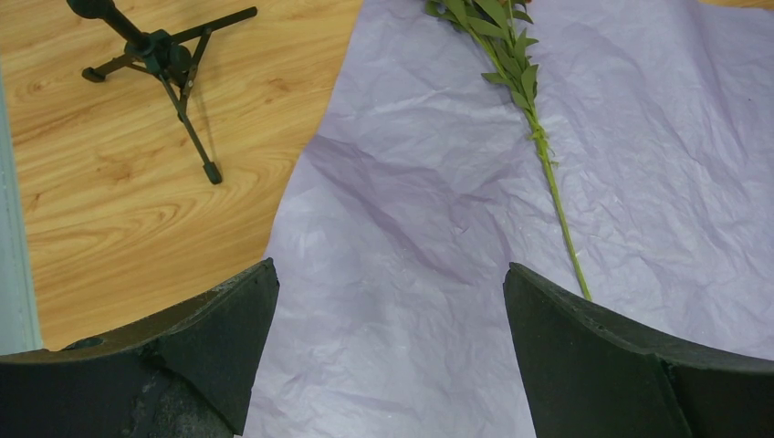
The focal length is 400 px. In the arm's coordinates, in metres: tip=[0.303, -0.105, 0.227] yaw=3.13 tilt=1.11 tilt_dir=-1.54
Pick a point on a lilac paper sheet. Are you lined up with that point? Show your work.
Lilac paper sheet: pixel (417, 205)
Spot straight below the gripper: (409, 289)
Gap right in the image ≈ 0.006 m
Gap up in the image ≈ 0.075 m
Image right, in the arm's axes = (cos(yaw), sin(yaw)) = (cos(3.13), sin(3.13)) = (-1.000, 0.012)
Image up, in the arm's axes = (-sin(yaw), cos(yaw)) = (-0.012, -1.000)
Move = gap right * image right + gap up * image up = 0.006 * (-1.000, 0.012) + 0.075 * (-0.012, -1.000) = (-0.007, -0.075) m
Target = tip + move = (0.303, -0.105) + (-0.007, -0.075) = (0.296, -0.180) m
Length of the move = sqrt((-0.007)^2 + (-0.075)^2) = 0.075 m
Lined up (within 0.02 m)? 0.075 >= 0.02, so no
